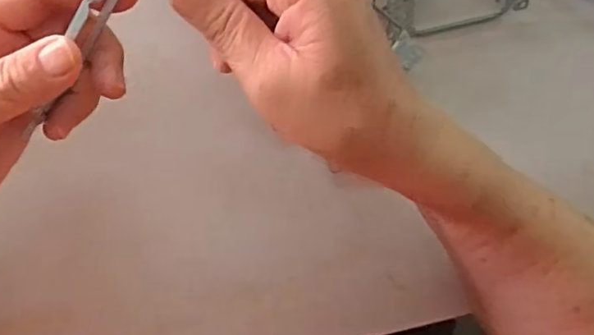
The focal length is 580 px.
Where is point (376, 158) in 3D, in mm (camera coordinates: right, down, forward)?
(35, -5, 264)

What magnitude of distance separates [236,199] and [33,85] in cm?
17.2

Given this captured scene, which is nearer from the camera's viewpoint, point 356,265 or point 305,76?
point 305,76

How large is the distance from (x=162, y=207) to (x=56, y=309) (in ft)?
0.289

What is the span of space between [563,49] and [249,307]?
0.939 feet

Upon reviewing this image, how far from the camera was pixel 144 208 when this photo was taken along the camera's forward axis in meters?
0.371

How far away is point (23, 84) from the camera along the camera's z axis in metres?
0.235

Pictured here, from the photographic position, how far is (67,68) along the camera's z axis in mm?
239

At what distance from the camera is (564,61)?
0.431m

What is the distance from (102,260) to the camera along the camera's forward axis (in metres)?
0.367

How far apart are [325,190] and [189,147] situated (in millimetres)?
94

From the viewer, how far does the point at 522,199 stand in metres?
0.306

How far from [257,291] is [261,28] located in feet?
0.631

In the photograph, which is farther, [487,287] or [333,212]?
[333,212]

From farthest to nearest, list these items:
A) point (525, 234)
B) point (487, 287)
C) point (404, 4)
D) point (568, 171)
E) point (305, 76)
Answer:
point (568, 171) → point (404, 4) → point (487, 287) → point (525, 234) → point (305, 76)

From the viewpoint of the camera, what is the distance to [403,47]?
1.258 feet

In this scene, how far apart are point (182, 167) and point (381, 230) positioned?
0.454 ft

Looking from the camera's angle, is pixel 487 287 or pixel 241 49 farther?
pixel 487 287

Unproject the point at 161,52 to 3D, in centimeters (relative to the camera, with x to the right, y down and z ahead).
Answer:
(-8.8, -7.4, 36.3)

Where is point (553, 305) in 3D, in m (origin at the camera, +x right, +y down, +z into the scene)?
(0.134, 0.071, 0.332)

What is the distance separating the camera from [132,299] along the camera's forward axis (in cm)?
37.1

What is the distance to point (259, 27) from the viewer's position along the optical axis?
254mm

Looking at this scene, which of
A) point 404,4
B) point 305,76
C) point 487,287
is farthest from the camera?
point 404,4
